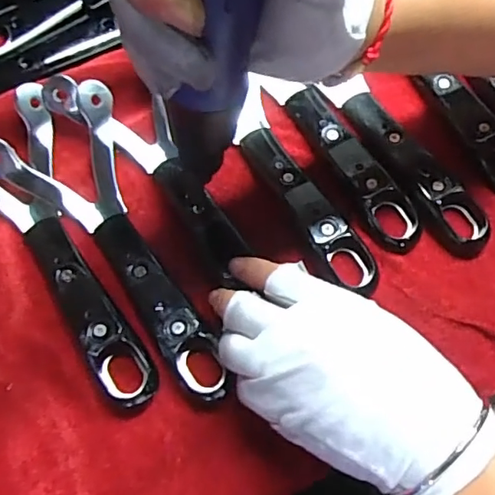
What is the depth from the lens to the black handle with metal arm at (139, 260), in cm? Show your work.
Edge pixels: (74, 85), (209, 399)
Actual span parallel to the image plane: about 19.8 cm
Span in the image = sqrt((209 - 74)^2 + (399 - 85)^2) = 342 px
Focal length: about 530 px
Distance = focal length * actual span / span in the image = 530 * 19.8 / 342 = 30.7 cm
